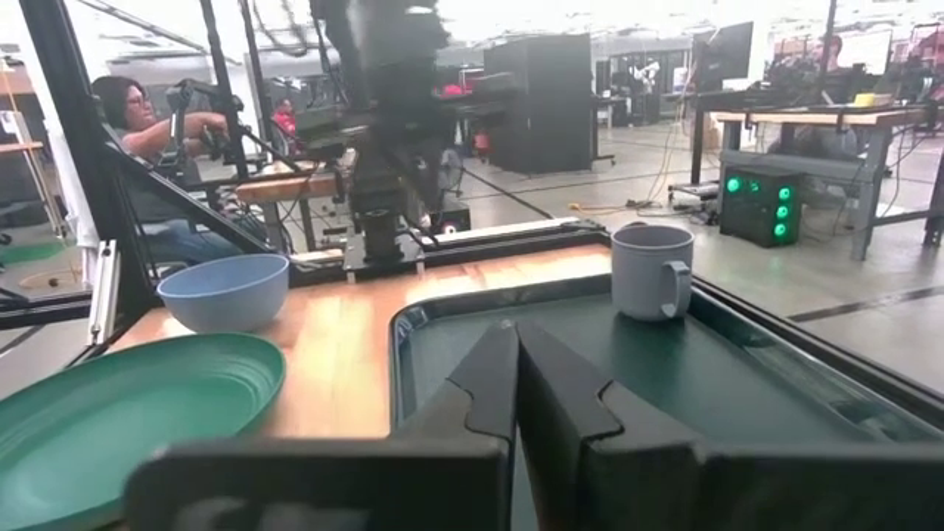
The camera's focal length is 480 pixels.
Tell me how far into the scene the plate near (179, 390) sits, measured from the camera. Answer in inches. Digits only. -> 18.3
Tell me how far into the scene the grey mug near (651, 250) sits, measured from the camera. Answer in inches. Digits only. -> 20.1
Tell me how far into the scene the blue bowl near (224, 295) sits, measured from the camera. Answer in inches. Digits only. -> 21.0
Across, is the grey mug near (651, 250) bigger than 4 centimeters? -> Yes
